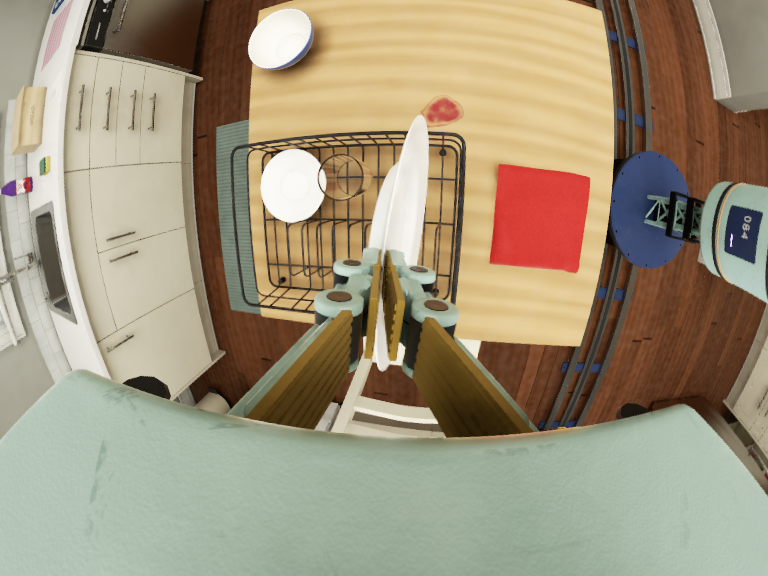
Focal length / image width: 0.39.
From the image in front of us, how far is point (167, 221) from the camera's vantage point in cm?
124.8

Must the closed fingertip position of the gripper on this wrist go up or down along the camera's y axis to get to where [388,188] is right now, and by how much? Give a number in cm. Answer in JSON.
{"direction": "up", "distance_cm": 7.6}

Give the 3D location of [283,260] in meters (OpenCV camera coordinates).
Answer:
(-0.232, -0.064, 0.661)

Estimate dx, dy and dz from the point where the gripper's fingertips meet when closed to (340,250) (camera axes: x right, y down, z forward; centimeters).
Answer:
(-9.1, -7.4, 42.7)

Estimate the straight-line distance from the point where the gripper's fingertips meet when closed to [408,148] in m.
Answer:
0.113

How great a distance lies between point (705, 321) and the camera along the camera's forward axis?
110.4 centimetres

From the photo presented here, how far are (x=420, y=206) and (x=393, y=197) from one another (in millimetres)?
228

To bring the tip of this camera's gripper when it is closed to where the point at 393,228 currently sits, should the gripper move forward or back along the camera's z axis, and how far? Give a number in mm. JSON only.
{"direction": "forward", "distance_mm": 113}

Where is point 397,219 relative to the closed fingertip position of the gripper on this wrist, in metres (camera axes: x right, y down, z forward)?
(0.016, -0.071, 0.127)

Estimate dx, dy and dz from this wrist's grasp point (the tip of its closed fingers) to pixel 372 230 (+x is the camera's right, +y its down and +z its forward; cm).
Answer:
(-0.8, -4.1, 3.8)

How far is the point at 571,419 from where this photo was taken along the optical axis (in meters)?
1.508

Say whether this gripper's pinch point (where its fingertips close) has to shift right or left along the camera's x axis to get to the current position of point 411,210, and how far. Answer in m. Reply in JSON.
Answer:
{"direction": "right", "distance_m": 0.037}

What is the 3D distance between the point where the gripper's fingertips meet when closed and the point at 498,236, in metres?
0.424

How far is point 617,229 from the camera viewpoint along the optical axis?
89.9 cm

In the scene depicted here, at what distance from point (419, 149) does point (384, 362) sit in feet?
0.750

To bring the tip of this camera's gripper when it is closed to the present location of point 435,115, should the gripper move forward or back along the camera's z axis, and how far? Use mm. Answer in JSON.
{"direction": "forward", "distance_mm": 297}

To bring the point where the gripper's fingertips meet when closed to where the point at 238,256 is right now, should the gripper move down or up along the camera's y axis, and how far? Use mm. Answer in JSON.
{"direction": "up", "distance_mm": 57}

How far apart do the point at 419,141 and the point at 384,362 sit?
0.230 metres

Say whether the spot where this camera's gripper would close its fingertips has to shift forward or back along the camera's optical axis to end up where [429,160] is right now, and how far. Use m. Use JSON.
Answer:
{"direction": "forward", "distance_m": 0.331}

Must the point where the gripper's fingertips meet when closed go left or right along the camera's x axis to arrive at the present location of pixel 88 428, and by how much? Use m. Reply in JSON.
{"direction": "left", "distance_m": 0.034}
